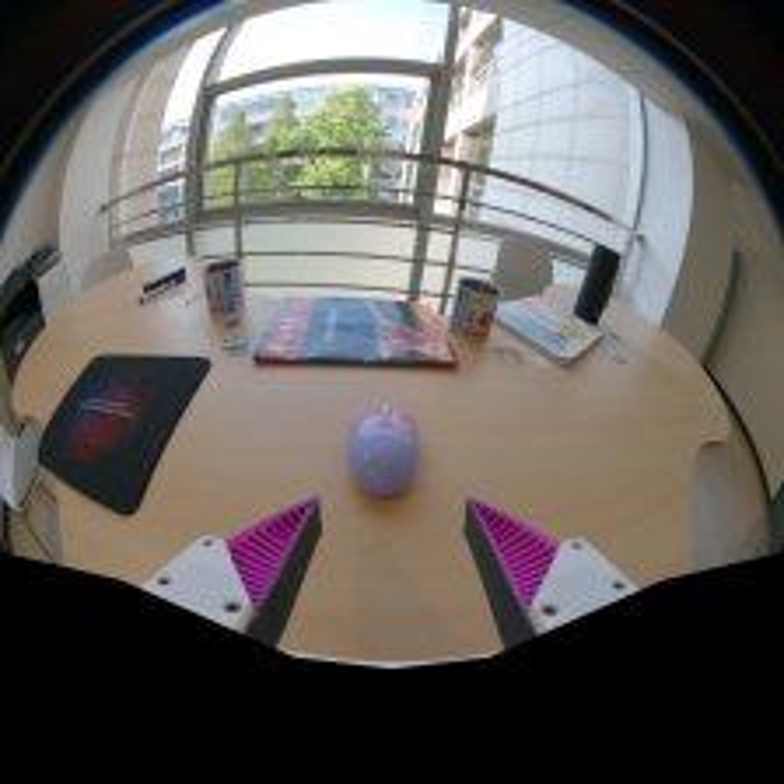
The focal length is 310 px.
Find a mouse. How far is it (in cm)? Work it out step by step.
Location: (383, 439)
Edges: (348, 451), (418, 451)
Apparent span = 418 - 348 = 70 px
True span ≈ 5.9 cm
Distance = focal length · true span / apparent span = 310 · 5.9 / 70 = 26.1 cm
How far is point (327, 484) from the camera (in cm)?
25.6
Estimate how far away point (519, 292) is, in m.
1.35
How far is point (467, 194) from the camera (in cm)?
139.2
